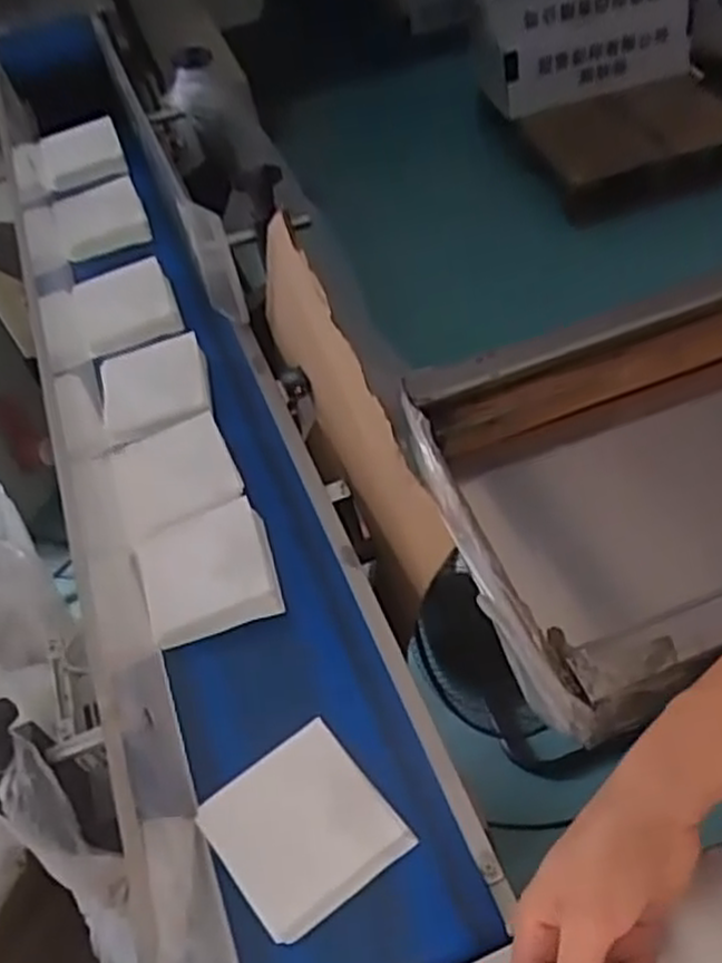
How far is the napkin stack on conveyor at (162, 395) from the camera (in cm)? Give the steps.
Edges: (102, 406), (207, 370)
Real size: about 9.8 cm
Size in pixels = sqrt((207 - 102)^2 + (406 - 370)^2) = 111 px
Focal length: about 860 px
Distance = focal length * real size / size in pixels = 860 * 9.8 / 111 = 75.9 cm
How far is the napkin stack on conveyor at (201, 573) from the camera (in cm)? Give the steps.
Edges: (144, 598), (272, 555)
Real size: about 10.0 cm
Size in pixels = sqrt((272 - 144)^2 + (598 - 555)^2) = 135 px
Distance = focal length * real size / size in pixels = 860 * 10.0 / 135 = 63.7 cm
